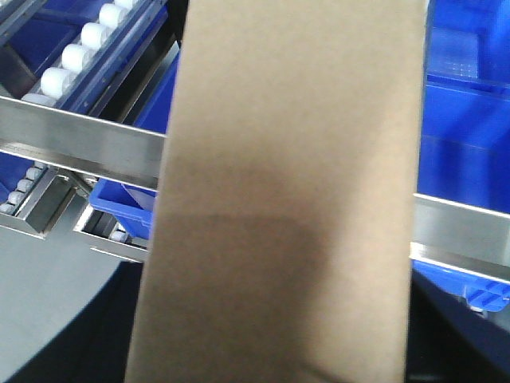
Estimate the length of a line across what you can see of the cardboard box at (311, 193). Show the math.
Real span: about 5.0 cm
Opposite edges: (159, 183), (412, 200)
Span in the image = sqrt((412 - 159)^2 + (200 - 183)^2) = 254 px
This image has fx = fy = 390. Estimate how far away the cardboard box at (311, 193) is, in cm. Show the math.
Distance from the camera = focal length * real span / span in the image = 390 * 5.0 / 254 = 7.7 cm
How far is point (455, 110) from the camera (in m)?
0.850
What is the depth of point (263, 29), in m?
0.083
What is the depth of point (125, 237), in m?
0.992
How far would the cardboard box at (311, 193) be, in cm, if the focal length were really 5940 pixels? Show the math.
Distance from the camera = focal length * real span / span in the image = 5940 * 5.0 / 254 = 116.9 cm
